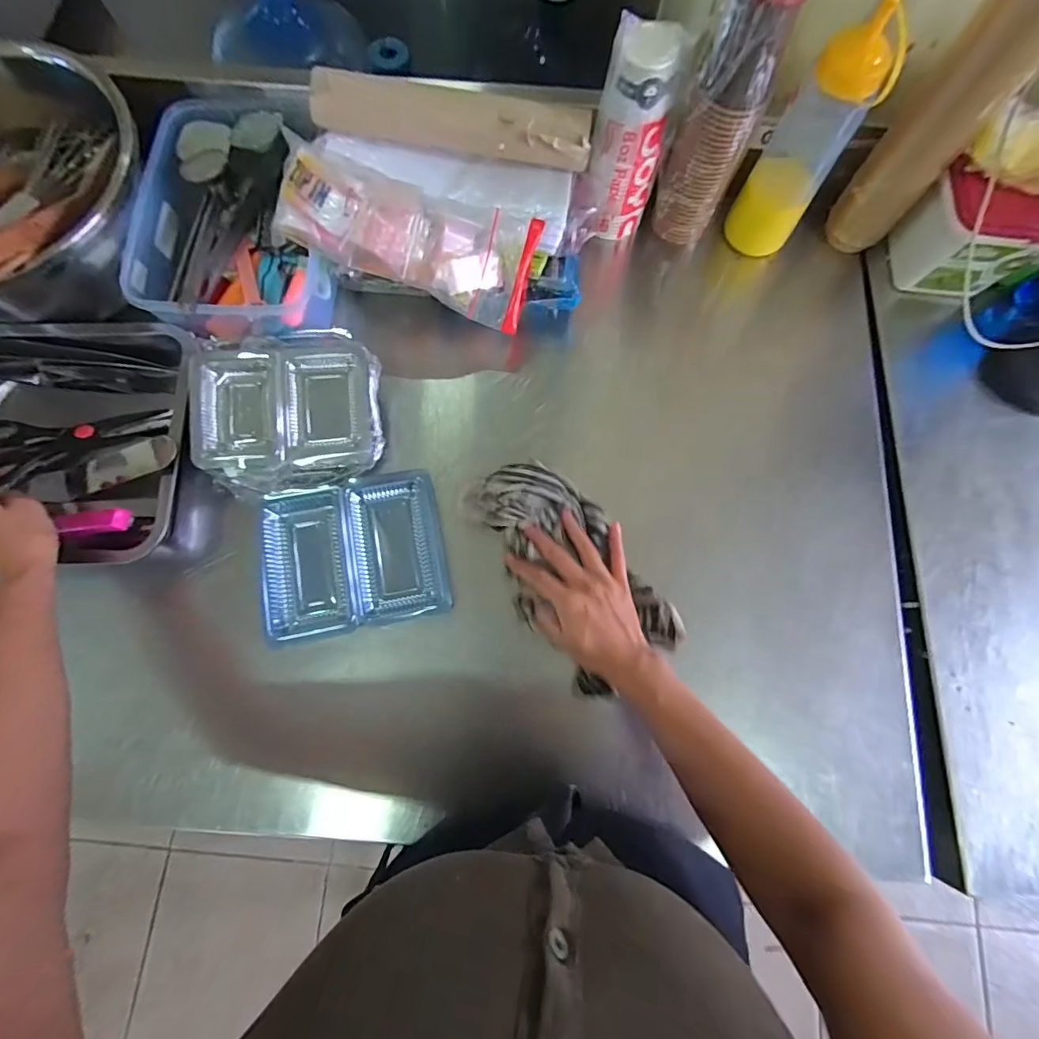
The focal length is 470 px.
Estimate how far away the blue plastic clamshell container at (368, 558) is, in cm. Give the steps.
Opposite edges: (260, 577), (444, 541)
Physical span ≈ 19.7 cm
Span in pixels = √((444 − 260)² + (577 − 541)²) = 187 px
Distance = focal length × physical span / span in pixels = 470 × 19.7 / 187 = 49.5 cm
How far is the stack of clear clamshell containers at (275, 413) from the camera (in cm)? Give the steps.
Opposite edges: (190, 414), (381, 414)
Physical span ≈ 20.7 cm
Span in pixels = 381 − 190 = 191 px
Distance = focal length × physical span / span in pixels = 470 × 20.7 / 191 = 50.9 cm
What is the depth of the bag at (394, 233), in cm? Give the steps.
Opposite edges: (280, 184), (533, 256)
Physical span ≈ 27.8 cm
Span in pixels = √((533 − 280)² + (256 − 184)²) = 263 px
Distance = focal length × physical span / span in pixels = 470 × 27.8 / 263 = 49.7 cm
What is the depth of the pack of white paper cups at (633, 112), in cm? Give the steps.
Opposite edges: (659, 20), (607, 240)
Physical span ≈ 24.2 cm
Span in pixels = √((659 − 607)² + (240 − 20)²) = 226 px
Distance = focal length × physical span / span in pixels = 470 × 24.2 / 226 = 50.3 cm
